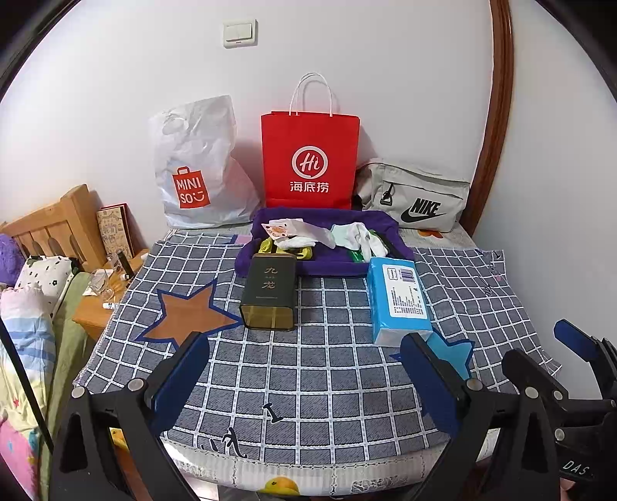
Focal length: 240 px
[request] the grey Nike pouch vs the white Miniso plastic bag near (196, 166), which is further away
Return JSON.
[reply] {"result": "grey Nike pouch"}
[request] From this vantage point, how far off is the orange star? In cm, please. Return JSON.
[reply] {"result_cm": 37.6}
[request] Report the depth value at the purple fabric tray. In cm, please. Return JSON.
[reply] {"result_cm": 44.0}
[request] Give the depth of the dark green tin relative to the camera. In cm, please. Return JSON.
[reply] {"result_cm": 34.4}
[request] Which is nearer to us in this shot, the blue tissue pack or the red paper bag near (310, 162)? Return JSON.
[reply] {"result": "blue tissue pack"}
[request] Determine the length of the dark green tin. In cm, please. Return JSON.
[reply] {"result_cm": 13.1}
